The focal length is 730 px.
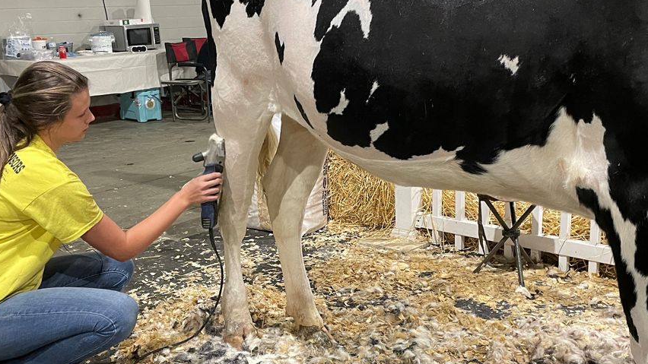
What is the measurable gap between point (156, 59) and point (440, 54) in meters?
9.32

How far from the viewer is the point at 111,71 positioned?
982 cm

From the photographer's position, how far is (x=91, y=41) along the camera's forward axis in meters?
10.1

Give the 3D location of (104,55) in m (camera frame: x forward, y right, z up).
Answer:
(9.85, -2.93, 1.68)

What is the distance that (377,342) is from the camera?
10.0ft

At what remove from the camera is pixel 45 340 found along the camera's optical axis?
2.39 metres

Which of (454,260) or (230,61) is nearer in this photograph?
(230,61)

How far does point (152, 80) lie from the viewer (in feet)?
34.5

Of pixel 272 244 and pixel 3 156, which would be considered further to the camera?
pixel 272 244

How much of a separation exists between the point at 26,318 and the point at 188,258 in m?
2.00

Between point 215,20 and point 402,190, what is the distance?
6.53ft

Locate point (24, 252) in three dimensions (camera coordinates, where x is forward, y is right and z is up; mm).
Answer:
(2436, -996, -236)

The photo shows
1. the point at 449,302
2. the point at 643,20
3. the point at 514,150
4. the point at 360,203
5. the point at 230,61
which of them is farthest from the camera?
the point at 360,203

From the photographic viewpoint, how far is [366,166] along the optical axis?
2.42 meters

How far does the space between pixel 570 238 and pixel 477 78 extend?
7.26ft

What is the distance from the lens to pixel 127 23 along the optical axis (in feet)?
34.3

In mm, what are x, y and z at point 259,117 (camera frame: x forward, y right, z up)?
(2835, -248, 249)

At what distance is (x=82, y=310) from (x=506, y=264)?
235 cm

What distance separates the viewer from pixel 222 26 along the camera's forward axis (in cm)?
278

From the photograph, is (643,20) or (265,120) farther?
(265,120)

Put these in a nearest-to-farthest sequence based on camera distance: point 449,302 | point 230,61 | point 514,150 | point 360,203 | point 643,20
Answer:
point 643,20 → point 514,150 → point 230,61 → point 449,302 → point 360,203

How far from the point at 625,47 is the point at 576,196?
1.31 ft

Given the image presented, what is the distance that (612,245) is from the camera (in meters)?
1.81
